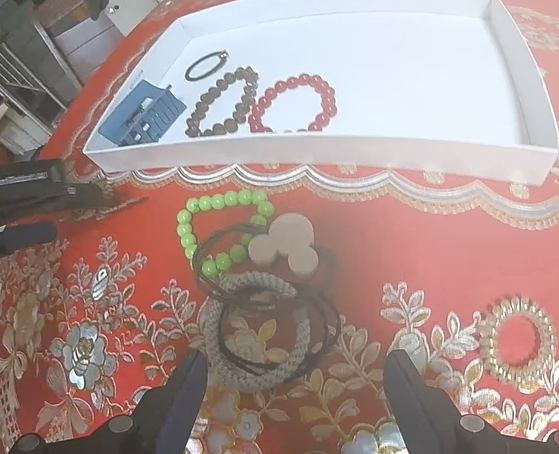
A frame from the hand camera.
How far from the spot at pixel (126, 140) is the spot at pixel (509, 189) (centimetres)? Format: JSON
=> {"value_cm": 26.3}
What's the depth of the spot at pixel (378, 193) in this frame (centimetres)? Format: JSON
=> {"value_cm": 18.1}
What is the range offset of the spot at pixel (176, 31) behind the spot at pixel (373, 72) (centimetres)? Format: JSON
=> {"value_cm": 10.3}
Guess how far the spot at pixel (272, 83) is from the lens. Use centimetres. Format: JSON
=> {"value_cm": 25.3}
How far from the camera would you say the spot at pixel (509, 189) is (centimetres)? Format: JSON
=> {"value_cm": 15.8}
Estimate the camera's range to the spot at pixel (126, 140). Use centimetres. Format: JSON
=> {"value_cm": 24.0}
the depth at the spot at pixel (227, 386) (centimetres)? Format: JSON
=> {"value_cm": 15.6}
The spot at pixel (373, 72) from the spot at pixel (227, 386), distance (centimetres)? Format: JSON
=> {"value_cm": 23.0}
